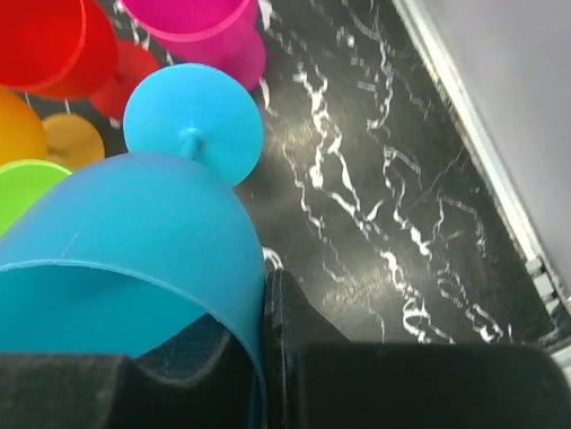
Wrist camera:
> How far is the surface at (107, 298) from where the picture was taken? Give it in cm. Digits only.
14.9
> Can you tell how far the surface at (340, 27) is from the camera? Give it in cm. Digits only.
42.2
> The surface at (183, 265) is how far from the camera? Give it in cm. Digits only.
9.3
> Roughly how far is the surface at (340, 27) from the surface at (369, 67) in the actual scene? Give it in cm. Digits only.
4.6
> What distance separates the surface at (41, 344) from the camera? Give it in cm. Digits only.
12.8
